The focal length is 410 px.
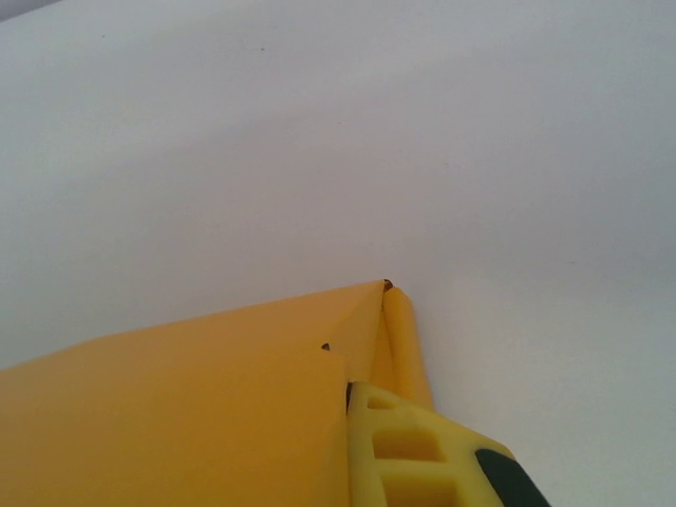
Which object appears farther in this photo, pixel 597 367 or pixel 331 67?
pixel 331 67

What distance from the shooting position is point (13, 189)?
284mm

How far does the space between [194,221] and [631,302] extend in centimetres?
22.7

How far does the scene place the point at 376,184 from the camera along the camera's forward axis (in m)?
0.223

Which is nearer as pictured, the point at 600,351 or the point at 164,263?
the point at 600,351

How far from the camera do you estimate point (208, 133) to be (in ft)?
0.847

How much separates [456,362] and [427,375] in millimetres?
15

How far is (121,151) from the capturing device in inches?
10.66

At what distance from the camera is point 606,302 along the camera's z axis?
18.2cm

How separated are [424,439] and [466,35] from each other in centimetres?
23.4

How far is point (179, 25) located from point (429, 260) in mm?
244

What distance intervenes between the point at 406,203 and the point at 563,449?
0.432ft

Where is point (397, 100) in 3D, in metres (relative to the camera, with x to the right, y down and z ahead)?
(0.033, -0.087, 0.234)

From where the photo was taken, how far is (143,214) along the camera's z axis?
0.830 feet

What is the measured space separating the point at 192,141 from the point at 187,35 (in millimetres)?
87

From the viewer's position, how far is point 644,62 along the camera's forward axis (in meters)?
0.208

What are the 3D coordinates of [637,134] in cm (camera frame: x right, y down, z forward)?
(14.5, -5.8, 19.9)

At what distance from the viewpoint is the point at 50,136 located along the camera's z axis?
11.40 inches

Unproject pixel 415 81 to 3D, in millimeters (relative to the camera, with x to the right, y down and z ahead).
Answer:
(43, -98, 235)

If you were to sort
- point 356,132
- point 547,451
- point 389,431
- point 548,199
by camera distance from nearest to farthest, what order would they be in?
point 389,431
point 547,451
point 548,199
point 356,132

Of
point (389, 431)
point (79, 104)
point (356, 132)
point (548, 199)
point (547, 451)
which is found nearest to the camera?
point (389, 431)

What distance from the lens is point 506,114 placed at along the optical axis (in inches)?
8.54

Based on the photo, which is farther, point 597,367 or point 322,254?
point 322,254
